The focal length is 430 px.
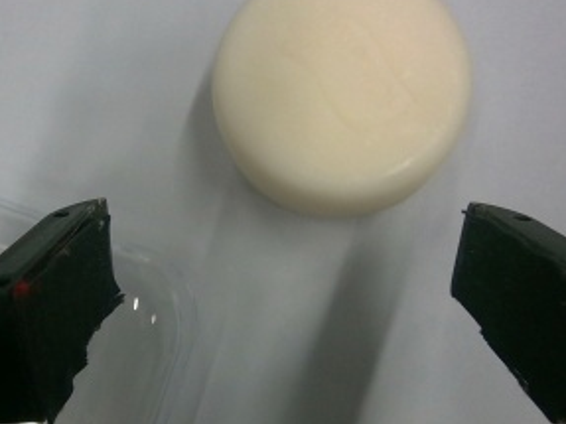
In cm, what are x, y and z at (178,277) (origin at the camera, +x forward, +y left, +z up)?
(13.6, 3.4, -2.1)

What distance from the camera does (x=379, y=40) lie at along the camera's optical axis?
10.4 centimetres

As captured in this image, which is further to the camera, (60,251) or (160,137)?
(160,137)

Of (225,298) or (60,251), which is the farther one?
(225,298)

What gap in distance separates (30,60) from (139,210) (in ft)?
0.22

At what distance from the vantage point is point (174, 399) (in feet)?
0.43

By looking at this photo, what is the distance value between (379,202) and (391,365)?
5.8 centimetres

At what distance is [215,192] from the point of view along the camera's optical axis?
13.9cm

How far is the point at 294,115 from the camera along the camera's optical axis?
10.2 cm

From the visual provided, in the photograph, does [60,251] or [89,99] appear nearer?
[60,251]

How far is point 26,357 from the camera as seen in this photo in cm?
6.1

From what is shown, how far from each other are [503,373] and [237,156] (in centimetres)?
10.4

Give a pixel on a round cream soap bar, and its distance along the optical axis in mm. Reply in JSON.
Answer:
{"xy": [342, 91], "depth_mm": 103}

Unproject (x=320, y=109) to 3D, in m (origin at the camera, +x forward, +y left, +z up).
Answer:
(0.102, -0.009, 0.024)

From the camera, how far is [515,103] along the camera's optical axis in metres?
0.14

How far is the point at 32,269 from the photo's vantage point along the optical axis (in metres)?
0.06

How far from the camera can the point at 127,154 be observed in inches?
5.50
